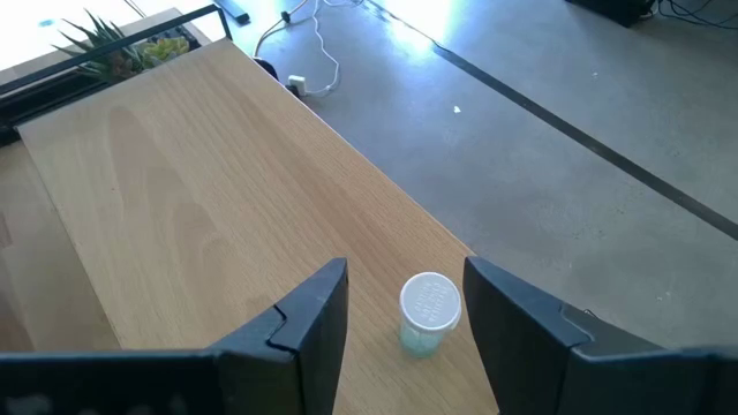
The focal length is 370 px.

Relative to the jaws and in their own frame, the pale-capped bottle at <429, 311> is 12mm right, 41mm down and 36mm forward.
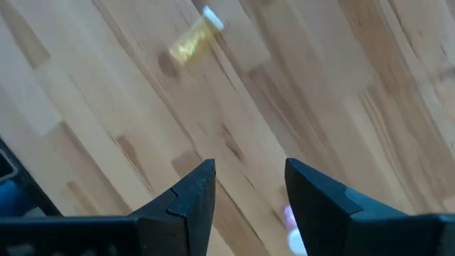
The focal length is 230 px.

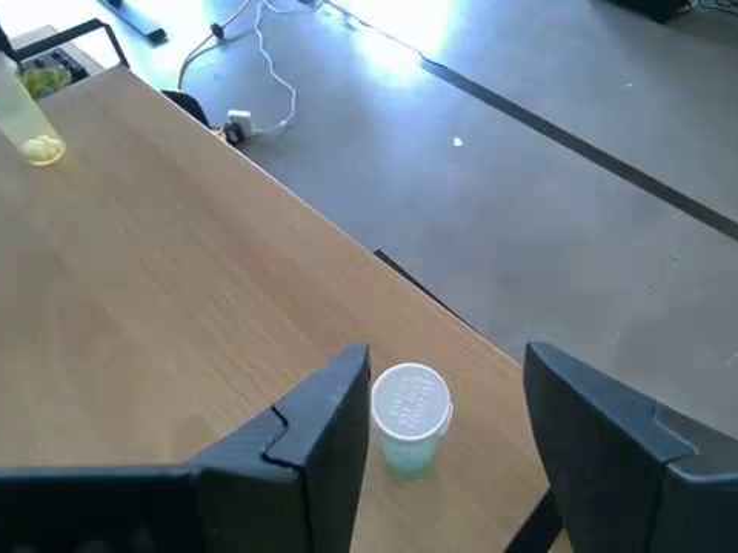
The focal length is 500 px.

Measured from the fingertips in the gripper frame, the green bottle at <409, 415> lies 10mm left, 41mm down and 36mm forward.
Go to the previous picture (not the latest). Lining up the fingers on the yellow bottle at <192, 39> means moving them 56mm left and 59mm up.
